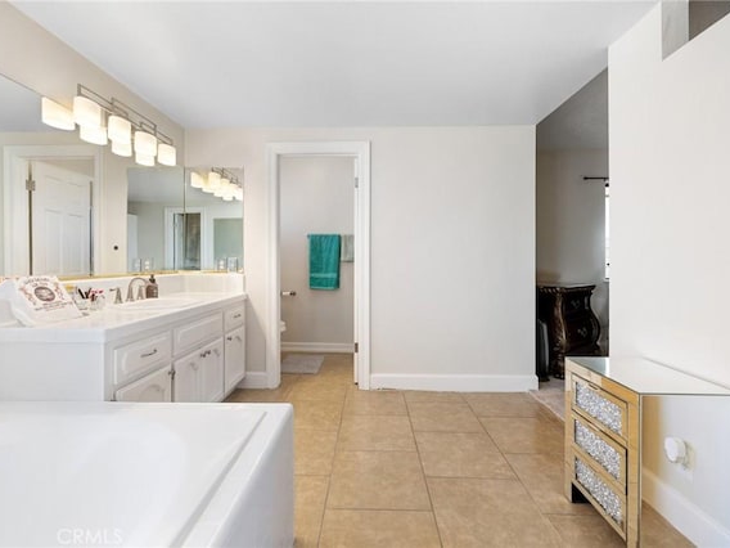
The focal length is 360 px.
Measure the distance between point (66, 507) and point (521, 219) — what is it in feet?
10.4

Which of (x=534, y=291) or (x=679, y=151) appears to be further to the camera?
(x=534, y=291)

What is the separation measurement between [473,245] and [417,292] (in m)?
0.62

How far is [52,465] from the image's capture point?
102cm

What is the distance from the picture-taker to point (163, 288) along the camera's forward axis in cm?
274

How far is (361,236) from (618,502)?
2.26 m

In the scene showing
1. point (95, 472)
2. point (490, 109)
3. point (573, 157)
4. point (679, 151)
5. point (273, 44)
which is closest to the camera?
point (95, 472)

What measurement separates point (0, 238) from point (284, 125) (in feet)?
6.63

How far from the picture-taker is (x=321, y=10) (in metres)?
1.60

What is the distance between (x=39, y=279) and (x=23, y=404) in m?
0.59

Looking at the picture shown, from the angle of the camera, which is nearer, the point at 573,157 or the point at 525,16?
the point at 525,16

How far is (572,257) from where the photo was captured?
4022mm

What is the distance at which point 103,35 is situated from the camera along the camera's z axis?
1.75 metres

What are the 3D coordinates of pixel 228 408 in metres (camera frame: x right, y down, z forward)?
(-0.47, 0.46, 1.22)

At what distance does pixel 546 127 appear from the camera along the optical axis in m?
3.44

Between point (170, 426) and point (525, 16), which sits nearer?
point (170, 426)

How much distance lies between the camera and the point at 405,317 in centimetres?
308

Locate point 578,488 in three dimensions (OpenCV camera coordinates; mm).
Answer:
(928, 930, 1599)

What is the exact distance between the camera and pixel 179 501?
751 millimetres

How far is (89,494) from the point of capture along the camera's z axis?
1.00 metres

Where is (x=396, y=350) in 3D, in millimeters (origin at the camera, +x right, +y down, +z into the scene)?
(264, 651, 3083)

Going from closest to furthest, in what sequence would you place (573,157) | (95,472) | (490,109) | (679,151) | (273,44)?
(95,472) → (679,151) → (273,44) → (490,109) → (573,157)

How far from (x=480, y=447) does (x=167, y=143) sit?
3.08 meters
